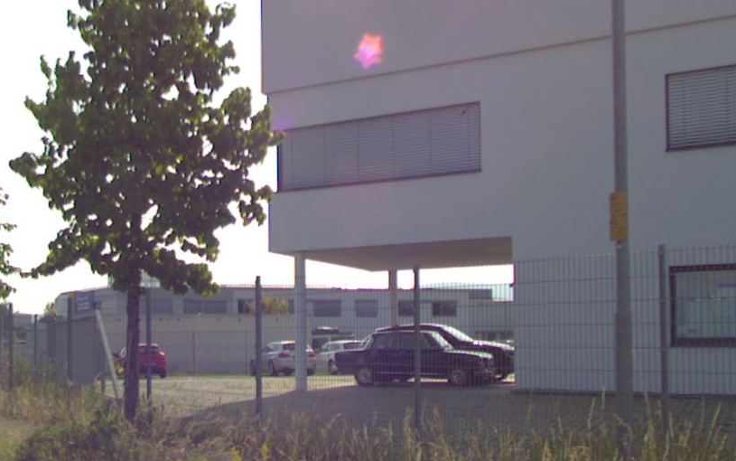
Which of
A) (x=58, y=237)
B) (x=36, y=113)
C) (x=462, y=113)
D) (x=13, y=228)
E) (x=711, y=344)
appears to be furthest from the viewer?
(x=462, y=113)

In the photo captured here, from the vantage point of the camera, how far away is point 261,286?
37.3 ft

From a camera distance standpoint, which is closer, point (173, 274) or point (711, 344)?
point (173, 274)

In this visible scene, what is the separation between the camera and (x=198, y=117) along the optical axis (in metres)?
7.64

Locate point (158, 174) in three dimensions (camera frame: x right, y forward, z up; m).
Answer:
(-1.81, 7.64, 0.47)

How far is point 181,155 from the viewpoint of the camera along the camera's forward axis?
24.5 ft

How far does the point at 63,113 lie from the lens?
22.4 feet

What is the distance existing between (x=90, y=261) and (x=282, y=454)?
3.80 m

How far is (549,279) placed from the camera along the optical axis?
20.5 m

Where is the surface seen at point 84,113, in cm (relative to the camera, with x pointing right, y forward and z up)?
(-223, 693, 91)

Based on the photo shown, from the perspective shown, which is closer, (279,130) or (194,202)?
(194,202)

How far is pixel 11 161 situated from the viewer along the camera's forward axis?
7.38m

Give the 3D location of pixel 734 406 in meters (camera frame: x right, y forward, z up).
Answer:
(6.32, 17.17, -3.05)

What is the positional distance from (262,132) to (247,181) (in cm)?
42

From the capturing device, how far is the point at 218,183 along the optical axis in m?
7.56

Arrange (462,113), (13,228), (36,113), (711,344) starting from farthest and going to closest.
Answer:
(462,113), (711,344), (13,228), (36,113)

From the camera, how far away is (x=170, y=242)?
7574 millimetres

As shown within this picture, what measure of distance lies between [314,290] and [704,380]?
1139 cm

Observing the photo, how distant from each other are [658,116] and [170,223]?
14.9 meters

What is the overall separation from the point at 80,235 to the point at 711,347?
15115 millimetres

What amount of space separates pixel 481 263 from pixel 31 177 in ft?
68.8

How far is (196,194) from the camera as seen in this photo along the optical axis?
7.47m

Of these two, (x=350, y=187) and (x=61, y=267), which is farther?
(x=350, y=187)
